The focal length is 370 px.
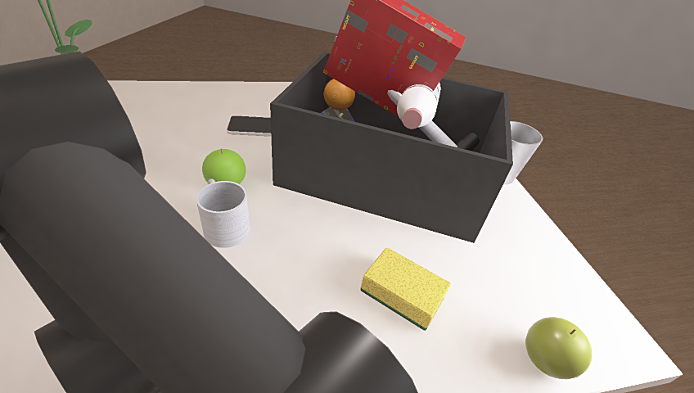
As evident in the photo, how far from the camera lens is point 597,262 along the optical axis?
1.711 meters

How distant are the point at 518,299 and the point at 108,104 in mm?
571

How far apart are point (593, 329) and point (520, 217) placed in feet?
0.756

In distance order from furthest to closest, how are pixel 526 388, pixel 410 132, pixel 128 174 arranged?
1. pixel 410 132
2. pixel 526 388
3. pixel 128 174

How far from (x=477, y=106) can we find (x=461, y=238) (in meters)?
0.283

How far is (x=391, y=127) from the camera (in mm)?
839

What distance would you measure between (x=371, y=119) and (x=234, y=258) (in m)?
0.445

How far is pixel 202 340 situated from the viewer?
19.0 cm

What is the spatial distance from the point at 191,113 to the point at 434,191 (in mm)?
596

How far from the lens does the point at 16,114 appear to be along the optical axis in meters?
0.198

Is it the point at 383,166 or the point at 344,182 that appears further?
the point at 344,182

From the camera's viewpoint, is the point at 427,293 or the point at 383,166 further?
the point at 383,166

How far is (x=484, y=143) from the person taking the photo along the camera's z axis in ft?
2.582

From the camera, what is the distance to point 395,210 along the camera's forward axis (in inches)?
25.67

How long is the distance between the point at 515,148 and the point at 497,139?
0.267 ft

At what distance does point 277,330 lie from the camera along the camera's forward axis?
211 millimetres

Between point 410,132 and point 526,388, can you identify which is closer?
point 526,388

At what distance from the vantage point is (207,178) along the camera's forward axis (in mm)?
645

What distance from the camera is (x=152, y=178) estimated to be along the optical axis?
68.5 cm

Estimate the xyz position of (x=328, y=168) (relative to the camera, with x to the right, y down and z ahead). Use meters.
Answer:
(-0.032, -0.048, 0.639)

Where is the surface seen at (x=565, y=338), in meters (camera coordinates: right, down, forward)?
(0.263, 0.171, 0.448)

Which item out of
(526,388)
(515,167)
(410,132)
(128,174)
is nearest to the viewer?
(128,174)

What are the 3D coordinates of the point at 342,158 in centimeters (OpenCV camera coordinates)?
(-0.7, -6.3, 61.8)
